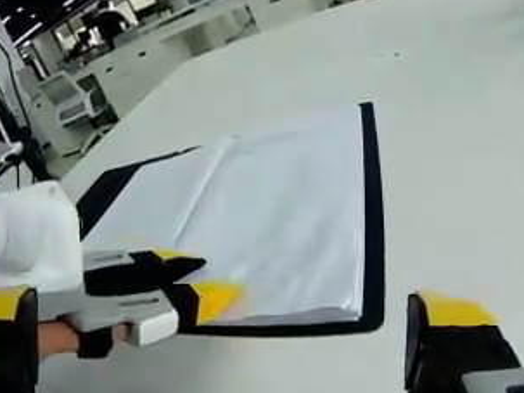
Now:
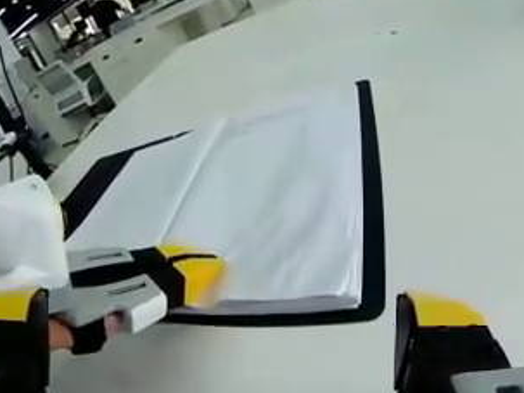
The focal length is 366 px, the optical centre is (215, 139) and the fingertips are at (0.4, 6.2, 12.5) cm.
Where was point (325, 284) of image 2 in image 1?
[330, 297]
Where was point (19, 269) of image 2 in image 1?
[38, 266]
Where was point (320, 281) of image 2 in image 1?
[325, 294]
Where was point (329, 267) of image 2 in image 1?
[334, 281]
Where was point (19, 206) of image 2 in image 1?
[37, 207]
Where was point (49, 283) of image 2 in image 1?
[60, 283]
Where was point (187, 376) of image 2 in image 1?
[197, 384]
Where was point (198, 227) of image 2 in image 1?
[205, 242]
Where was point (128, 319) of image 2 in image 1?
[137, 330]
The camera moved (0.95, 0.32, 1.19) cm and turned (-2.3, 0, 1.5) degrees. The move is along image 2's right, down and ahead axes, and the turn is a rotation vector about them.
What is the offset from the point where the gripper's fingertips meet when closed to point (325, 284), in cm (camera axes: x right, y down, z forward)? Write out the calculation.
In image 1: (330, 297)
Lens distortion: too large to triangulate
Estimated depth ≈ 20.9 cm
Right of the camera ≈ 6.9 cm
Down from the camera ≈ 9.0 cm
Offset = (right, down, depth) − fingertips = (6.9, 9.0, 20.9) − (0.4, 6.2, 12.5) = (6.5, 2.8, 8.4) cm
If I closed now, would that point be between the fingertips? no
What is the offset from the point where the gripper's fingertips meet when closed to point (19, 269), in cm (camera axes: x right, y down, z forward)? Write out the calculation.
In image 1: (38, 266)
Lens distortion: too large to triangulate
Estimated depth ≈ 15.9 cm
Right of the camera ≈ -10.0 cm
Down from the camera ≈ 6.6 cm
Offset = (right, down, depth) − fingertips = (-10.0, 6.6, 15.9) − (0.4, 6.2, 12.5) = (-10.4, 0.4, 3.4) cm
If I closed now, would that point be between the fingertips? no
